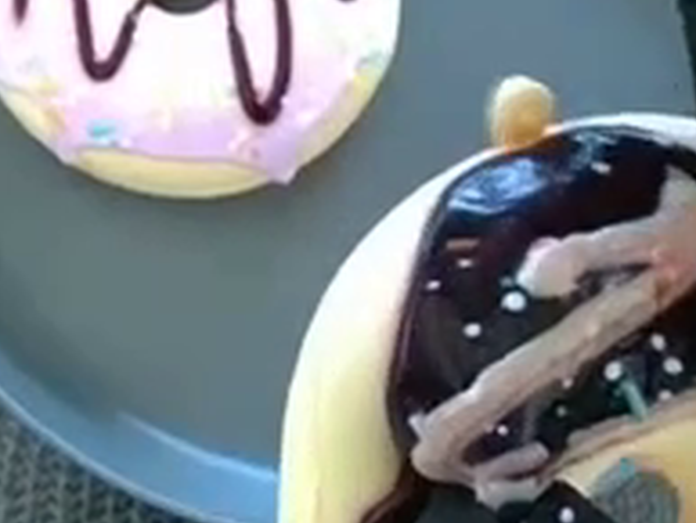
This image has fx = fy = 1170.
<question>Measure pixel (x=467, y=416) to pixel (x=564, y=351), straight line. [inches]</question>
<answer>0.4 in</answer>
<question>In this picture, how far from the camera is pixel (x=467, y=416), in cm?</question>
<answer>10.7 cm</answer>
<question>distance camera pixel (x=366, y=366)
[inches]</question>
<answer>4.4 in</answer>
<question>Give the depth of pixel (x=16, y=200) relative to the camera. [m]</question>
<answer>0.225 m</answer>
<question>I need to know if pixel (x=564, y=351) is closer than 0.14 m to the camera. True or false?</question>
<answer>true</answer>
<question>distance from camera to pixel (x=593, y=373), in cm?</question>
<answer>10.7 cm</answer>
